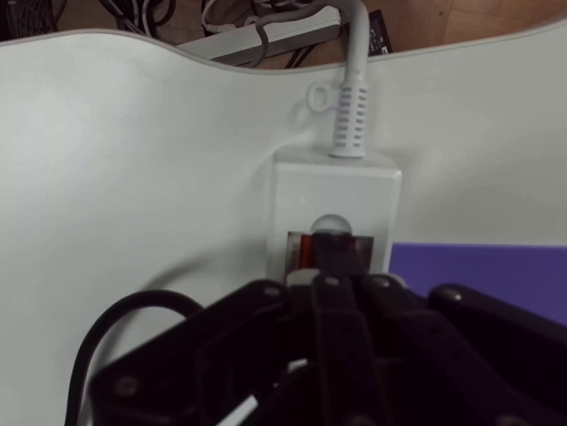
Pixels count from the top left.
How far away from the viewer does the spot at (441, 274) sit? -> About 220 millimeters.
How far away from the viewer does the spot at (46, 90) sit? -> About 187 millimeters.
How far away from the viewer does the spot at (269, 291) sit? -> About 119 millimeters.
